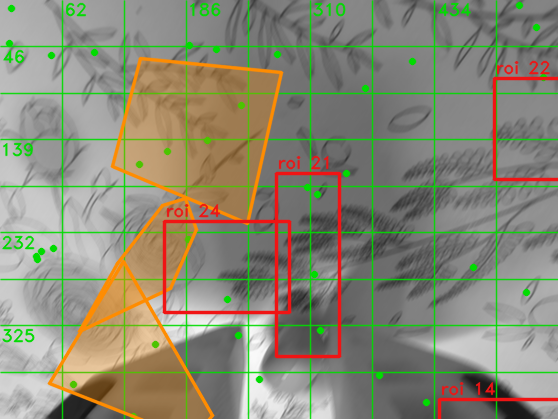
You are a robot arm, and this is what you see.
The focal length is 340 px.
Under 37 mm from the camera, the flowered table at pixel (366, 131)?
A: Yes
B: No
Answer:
B: No
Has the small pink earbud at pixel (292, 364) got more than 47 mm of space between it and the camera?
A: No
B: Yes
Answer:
B: Yes
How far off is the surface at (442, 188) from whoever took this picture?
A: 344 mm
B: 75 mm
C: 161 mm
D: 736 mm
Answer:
B: 75 mm
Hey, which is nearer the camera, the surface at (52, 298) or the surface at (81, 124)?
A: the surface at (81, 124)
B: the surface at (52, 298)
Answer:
A: the surface at (81, 124)
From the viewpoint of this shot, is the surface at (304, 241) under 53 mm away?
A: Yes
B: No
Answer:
B: No
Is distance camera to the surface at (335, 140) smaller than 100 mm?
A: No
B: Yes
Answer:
B: Yes
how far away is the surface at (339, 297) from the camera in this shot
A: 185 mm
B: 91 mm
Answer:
B: 91 mm
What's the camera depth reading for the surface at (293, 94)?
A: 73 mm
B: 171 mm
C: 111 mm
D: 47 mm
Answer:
A: 73 mm
